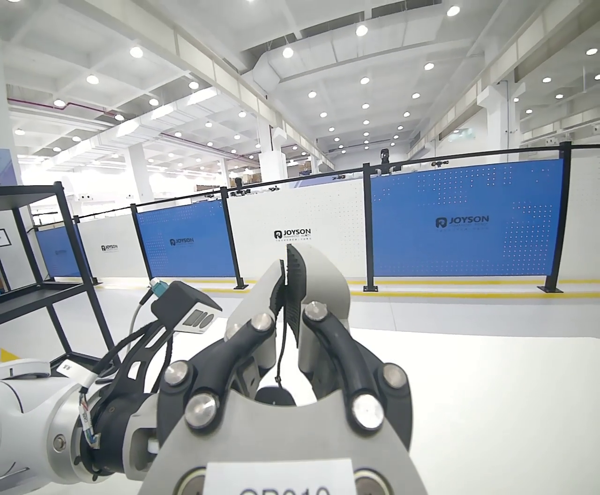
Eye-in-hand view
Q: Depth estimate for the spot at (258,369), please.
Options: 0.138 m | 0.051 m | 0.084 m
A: 0.084 m
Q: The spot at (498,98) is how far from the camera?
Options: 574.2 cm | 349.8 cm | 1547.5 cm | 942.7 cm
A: 349.8 cm
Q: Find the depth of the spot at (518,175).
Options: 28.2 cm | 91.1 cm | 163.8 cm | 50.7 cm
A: 163.8 cm
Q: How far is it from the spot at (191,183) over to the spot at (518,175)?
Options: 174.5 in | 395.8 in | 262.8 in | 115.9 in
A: 262.8 in
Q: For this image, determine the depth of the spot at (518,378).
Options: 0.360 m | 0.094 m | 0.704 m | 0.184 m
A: 0.360 m
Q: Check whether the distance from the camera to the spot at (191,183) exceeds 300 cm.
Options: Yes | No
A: Yes
